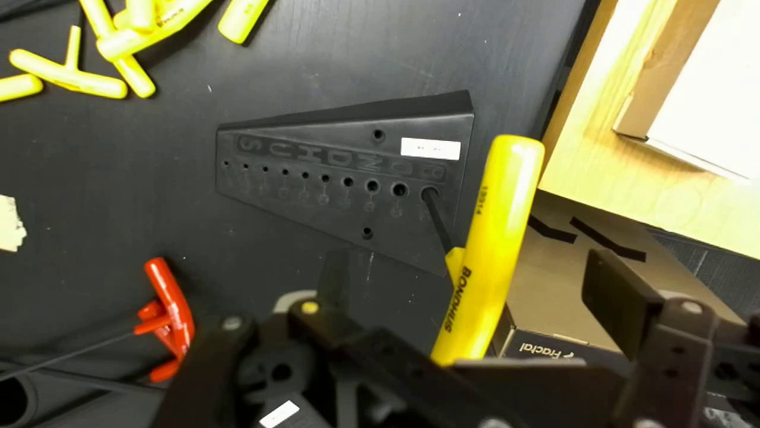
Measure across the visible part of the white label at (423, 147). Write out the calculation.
True size ≈ 4.3 cm
Edges: (401, 146), (459, 151)
Apparent size = √((459 - 401)² + (151 - 146)²) = 58 px
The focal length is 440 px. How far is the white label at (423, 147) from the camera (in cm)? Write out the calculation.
Distance from the camera = focal length × true size / apparent size = 440 × 4.3 / 58 = 32.6 cm
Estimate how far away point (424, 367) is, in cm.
8.7
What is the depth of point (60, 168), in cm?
35.8
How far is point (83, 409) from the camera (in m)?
0.417
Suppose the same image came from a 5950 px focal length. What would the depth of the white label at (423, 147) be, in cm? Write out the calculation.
Distance from the camera = focal length × true size / apparent size = 5950 × 4.3 / 58 = 441.1 cm
